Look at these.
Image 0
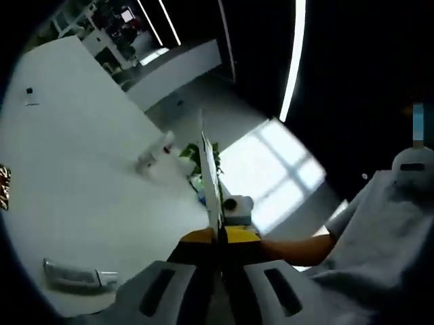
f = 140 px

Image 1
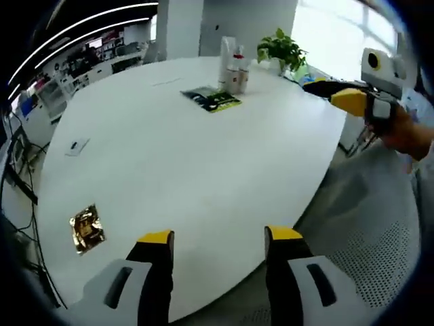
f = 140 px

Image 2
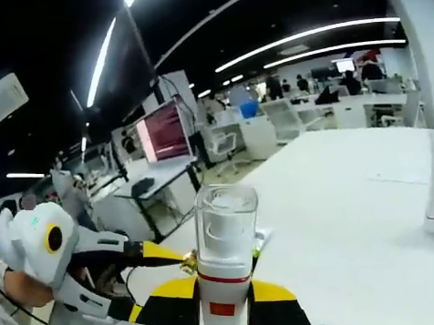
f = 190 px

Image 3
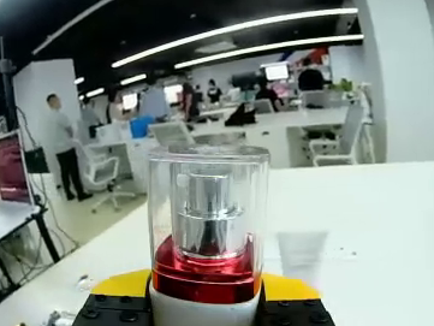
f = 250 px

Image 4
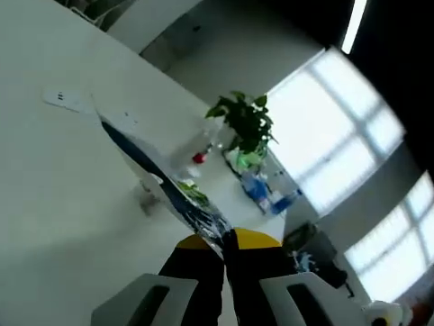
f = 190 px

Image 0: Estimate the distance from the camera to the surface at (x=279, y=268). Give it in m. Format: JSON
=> {"value_m": 0.05}
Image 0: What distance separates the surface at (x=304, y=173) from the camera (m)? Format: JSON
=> {"value_m": 2.43}
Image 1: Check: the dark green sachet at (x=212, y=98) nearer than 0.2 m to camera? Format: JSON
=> {"value": false}
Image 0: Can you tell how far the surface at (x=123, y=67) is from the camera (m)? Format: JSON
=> {"value_m": 1.68}
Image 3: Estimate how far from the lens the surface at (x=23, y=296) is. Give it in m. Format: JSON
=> {"value_m": 0.41}
